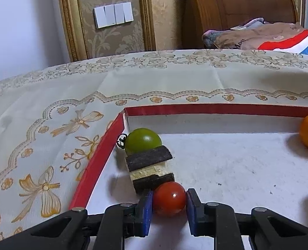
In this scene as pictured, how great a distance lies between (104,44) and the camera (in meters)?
0.861

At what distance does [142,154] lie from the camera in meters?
0.179

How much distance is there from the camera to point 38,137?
0.277 m

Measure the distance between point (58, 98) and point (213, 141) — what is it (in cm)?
29.3

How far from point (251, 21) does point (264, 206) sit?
149.6 cm

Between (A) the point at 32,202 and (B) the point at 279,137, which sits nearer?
(A) the point at 32,202

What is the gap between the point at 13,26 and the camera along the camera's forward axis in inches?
25.81

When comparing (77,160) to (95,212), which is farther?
(77,160)

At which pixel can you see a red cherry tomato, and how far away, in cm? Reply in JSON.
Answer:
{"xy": [169, 198], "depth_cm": 13.7}

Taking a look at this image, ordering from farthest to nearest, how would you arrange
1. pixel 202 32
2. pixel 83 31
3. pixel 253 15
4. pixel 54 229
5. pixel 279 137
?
1. pixel 253 15
2. pixel 202 32
3. pixel 83 31
4. pixel 279 137
5. pixel 54 229

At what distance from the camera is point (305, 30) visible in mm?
1406

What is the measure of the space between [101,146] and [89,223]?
105 millimetres

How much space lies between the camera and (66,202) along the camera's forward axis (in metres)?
0.180

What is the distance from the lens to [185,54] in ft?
1.652

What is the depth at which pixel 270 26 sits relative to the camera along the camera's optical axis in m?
1.245

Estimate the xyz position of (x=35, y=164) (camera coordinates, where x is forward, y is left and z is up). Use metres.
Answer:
(0.231, 0.142, -0.044)

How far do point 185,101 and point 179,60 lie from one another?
0.199 metres

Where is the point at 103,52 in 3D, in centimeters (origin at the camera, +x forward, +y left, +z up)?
(87.7, 21.4, 30.6)
